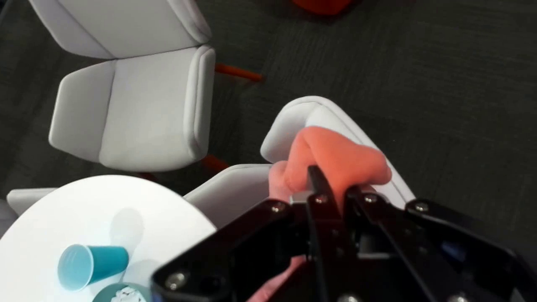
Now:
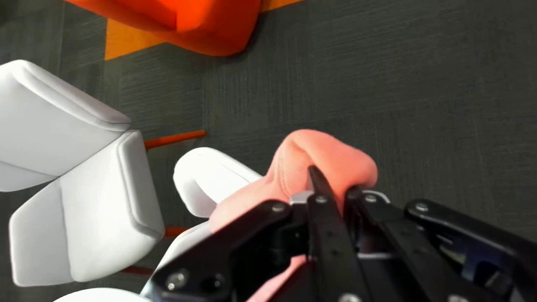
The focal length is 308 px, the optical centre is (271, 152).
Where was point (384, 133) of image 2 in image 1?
[435, 154]
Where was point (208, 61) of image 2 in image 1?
[293, 10]
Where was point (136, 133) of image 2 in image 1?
[213, 51]
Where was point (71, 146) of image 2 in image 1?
[148, 36]
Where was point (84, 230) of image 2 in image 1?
[127, 121]
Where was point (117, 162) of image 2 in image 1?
[194, 72]
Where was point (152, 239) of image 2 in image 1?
[193, 157]
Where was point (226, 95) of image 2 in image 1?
[297, 52]
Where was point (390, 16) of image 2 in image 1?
[494, 46]
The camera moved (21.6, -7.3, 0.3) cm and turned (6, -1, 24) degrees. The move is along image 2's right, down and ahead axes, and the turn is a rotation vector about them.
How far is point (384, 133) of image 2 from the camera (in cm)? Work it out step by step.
Same point in image 1: (435, 154)
Lens distortion: small
With the camera's turn undone = (435, 154) rotated by (-6, 1, -24) degrees = (434, 117)
Disparity in x = 434 - 384 = 50 px
Pixels from centre = 434 - 271 = 163 px
Depth = (focal length * move right - pixels from centre * move ahead) / disparity = (308 * 21.6 - 163 * 0.3) / 50 = (6652.8 - 48.9) / 50 = 6603.9 / 50 = 132.1 cm
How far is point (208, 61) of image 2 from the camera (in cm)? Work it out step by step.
Same point in image 1: (293, 10)
Lens distortion: small
With the camera's turn undone = (293, 10) rotated by (-6, 1, -24) degrees = (246, 49)
Disparity in x = 246 - 208 = 38 px
Pixels from centre = 246 - 271 = -25 px
Depth = (focal length * move right - pixels from centre * move ahead) / disparity = (308 * 21.6 - (-25) * 0.3) / 38 = (6652.8 - (-7.5)) / 38 = 6660.3 / 38 = 175.3 cm
